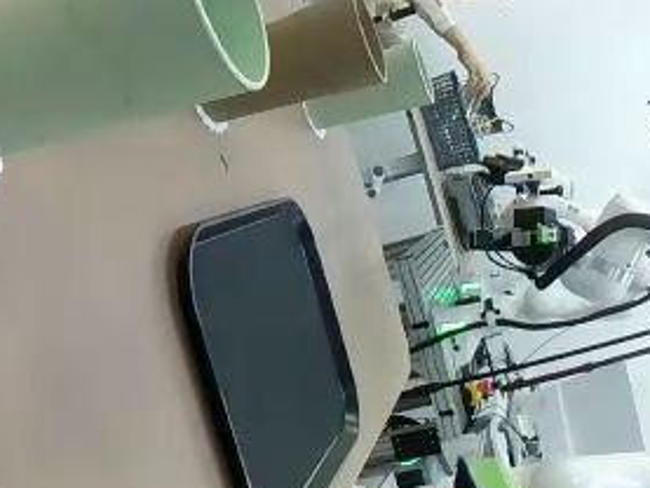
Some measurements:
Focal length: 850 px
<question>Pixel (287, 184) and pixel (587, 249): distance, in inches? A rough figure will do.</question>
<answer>The straight-line distance between pixel (287, 184) and pixel (587, 249) is 18 inches.</answer>
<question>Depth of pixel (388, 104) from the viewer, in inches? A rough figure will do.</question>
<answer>Pixel (388, 104) has a depth from the camera of 42 inches.</answer>
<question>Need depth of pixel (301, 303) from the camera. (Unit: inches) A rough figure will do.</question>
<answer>The range from the camera to pixel (301, 303) is 35 inches.</answer>
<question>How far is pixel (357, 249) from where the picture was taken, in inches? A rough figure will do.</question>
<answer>The distance between the lens and pixel (357, 249) is 50 inches.</answer>
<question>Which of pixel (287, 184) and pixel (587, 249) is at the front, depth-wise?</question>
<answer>Comparing pixel (287, 184) with pixel (587, 249), the nearer to the camera is pixel (287, 184).</answer>
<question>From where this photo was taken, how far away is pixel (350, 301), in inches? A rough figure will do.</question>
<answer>The range from the camera to pixel (350, 301) is 45 inches.</answer>
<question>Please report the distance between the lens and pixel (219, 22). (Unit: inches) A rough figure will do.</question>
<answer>The depth of pixel (219, 22) is 15 inches.</answer>
